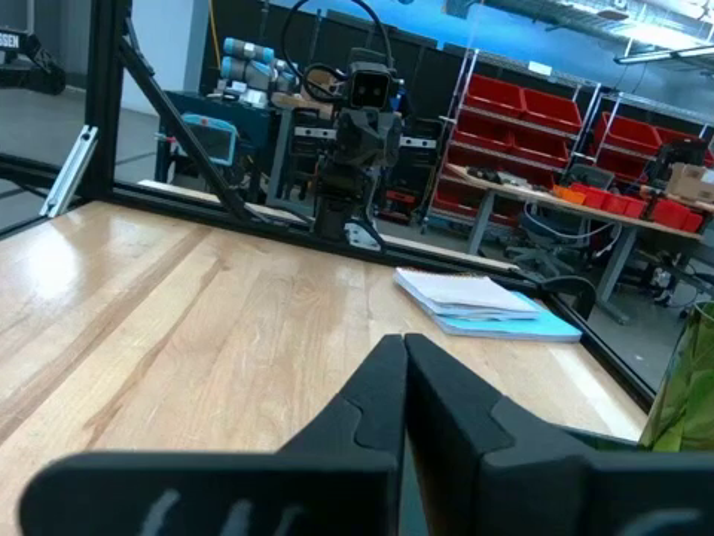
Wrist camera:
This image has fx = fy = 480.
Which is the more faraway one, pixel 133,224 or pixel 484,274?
pixel 484,274
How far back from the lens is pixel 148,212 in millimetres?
720
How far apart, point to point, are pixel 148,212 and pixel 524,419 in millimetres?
743
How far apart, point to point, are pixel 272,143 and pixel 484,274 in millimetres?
2124
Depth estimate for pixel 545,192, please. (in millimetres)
3176
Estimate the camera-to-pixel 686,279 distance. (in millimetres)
3410
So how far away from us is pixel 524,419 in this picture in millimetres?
66
